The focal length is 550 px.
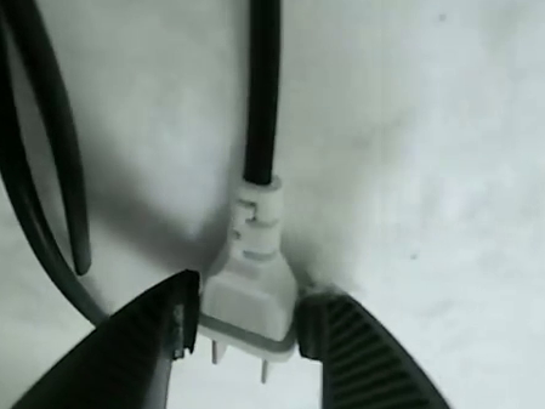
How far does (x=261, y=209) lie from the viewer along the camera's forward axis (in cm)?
9.9

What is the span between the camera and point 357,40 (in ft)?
0.27

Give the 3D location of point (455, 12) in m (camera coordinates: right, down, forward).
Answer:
(0.025, -0.026, 0.078)

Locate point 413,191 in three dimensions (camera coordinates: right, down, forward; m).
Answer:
(0.025, -0.002, 0.100)

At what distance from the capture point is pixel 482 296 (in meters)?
0.12

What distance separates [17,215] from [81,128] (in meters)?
0.03

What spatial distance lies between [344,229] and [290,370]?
53 millimetres

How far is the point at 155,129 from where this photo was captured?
0.10m

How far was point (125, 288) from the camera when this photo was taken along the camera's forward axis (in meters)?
0.12

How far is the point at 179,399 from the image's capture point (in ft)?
0.52

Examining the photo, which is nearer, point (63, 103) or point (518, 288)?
point (63, 103)

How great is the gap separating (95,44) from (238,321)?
0.06 metres

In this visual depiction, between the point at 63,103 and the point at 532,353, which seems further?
the point at 532,353

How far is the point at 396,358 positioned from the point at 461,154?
3.8 cm

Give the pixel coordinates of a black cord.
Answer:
(262, 52)

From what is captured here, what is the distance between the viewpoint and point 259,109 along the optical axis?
3.47 inches

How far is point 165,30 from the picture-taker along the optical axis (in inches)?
3.27
